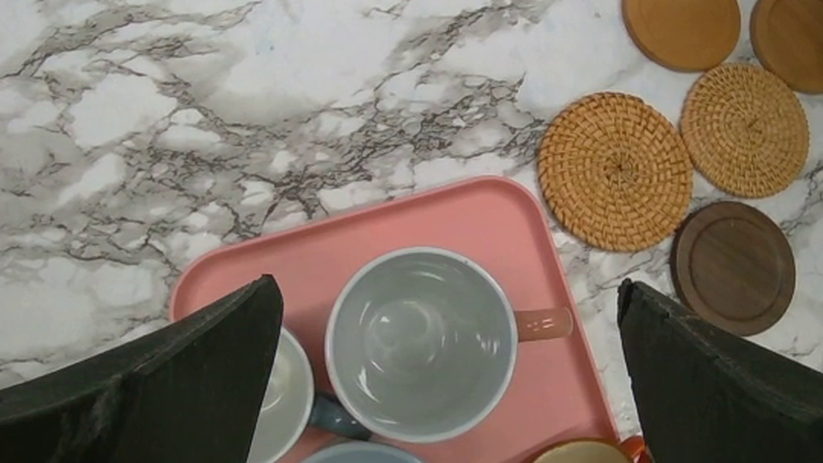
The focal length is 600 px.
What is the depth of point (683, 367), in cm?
10.6
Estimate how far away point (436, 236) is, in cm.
36.4
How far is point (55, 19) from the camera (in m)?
0.350
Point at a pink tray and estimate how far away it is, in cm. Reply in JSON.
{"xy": [488, 220], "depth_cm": 37.1}
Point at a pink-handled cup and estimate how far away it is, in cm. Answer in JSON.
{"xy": [427, 331], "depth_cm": 31.9}
